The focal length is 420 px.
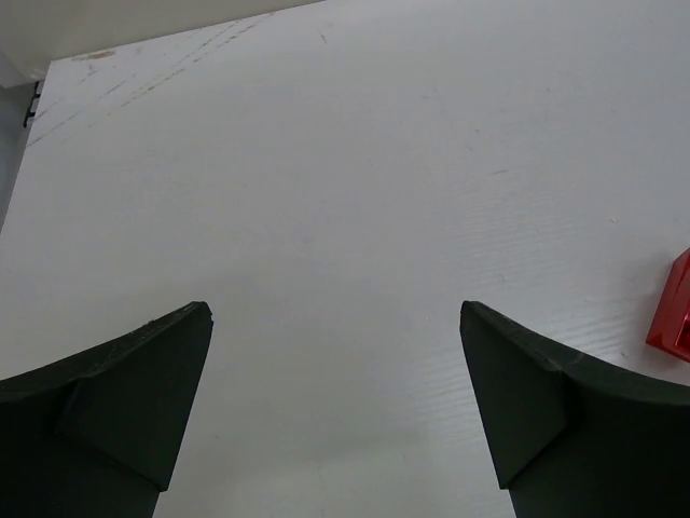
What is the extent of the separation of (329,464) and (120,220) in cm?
24.2

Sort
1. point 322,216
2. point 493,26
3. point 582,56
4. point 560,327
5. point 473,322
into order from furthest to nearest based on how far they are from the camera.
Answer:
point 493,26
point 582,56
point 322,216
point 560,327
point 473,322

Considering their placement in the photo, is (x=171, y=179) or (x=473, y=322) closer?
(x=473, y=322)

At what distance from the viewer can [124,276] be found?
30.1 centimetres

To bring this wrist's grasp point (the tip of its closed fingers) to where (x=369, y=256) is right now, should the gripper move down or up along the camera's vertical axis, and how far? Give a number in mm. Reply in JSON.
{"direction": "up", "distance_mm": 22}

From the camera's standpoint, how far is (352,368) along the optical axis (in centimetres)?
25.0

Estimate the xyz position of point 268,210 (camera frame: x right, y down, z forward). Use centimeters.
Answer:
(-5.9, -4.0, 31.5)

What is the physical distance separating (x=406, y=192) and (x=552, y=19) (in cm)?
24.0

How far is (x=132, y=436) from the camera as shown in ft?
0.327

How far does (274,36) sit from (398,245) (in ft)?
0.910

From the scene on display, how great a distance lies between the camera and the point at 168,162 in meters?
0.353

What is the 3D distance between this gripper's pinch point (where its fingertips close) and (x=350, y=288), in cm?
12.7

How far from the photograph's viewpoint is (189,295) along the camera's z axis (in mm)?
287

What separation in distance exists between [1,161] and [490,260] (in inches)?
17.28

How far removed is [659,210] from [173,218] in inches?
13.57

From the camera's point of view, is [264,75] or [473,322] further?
[264,75]

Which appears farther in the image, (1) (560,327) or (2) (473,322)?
(1) (560,327)

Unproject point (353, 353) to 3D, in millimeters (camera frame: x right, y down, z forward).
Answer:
(3, 53, 255)

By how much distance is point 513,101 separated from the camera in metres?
0.342

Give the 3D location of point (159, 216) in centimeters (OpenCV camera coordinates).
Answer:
(-14.6, -3.8, 32.5)

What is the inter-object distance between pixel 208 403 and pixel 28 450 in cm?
19.2

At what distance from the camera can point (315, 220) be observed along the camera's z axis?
30.6 cm

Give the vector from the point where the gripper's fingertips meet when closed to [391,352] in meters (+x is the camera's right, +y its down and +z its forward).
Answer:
(0.032, 0.036, 0.103)

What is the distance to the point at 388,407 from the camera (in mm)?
237

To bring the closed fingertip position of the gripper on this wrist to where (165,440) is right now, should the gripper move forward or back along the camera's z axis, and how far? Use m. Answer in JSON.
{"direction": "back", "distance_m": 0.032}

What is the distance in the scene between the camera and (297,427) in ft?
0.780

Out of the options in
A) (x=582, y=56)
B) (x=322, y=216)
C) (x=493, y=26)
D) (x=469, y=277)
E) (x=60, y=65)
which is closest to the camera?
(x=469, y=277)
